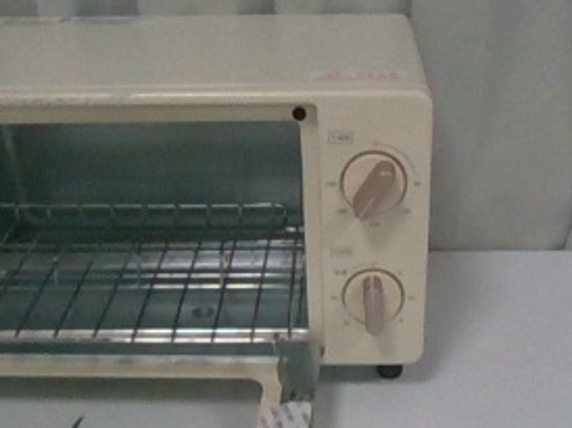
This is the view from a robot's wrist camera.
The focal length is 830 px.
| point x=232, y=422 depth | 50.2 cm |
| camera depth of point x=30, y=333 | 51.7 cm |
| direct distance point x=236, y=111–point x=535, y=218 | 28.2 cm |
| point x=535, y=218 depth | 63.6 cm |
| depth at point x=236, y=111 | 46.9 cm |
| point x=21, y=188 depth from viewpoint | 63.6 cm |
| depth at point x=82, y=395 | 53.0 cm |
